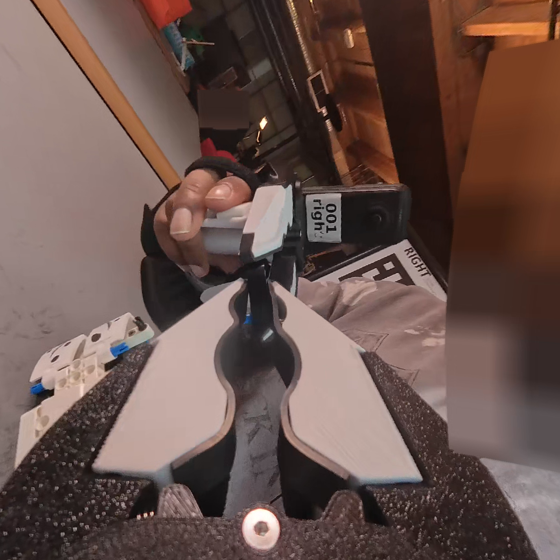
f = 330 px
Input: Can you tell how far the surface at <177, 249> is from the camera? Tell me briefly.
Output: 0.239 m or so.
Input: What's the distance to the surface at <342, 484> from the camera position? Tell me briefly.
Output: Maybe 0.060 m.
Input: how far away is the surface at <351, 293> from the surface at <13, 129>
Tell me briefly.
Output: Just about 0.385 m.
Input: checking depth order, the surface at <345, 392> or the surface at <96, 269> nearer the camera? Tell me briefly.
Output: The surface at <345, 392>.
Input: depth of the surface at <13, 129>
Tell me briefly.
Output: I'd estimate 0.296 m.
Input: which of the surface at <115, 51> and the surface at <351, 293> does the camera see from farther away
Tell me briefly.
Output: That would be the surface at <115, 51>.
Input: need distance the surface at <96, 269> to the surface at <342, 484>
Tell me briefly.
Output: Looks like 0.308 m.
